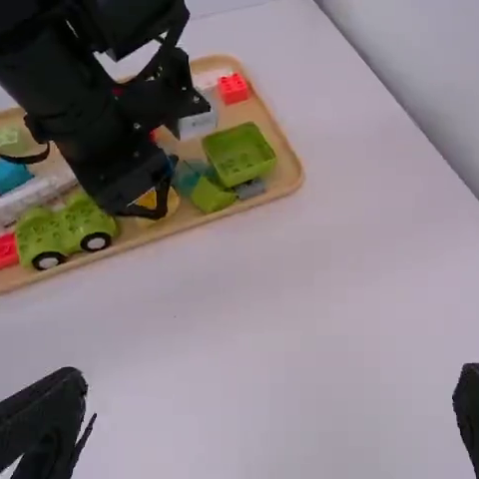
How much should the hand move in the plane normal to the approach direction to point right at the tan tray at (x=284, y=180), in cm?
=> The gripper should go 1.5 centimetres to the right and 5.7 centimetres down.
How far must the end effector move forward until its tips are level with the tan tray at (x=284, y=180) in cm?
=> 36.5 centimetres ahead.
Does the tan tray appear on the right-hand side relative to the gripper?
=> Yes.
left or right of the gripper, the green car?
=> Looks like left.
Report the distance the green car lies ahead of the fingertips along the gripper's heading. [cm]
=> About 27.9 centimetres, forward only.
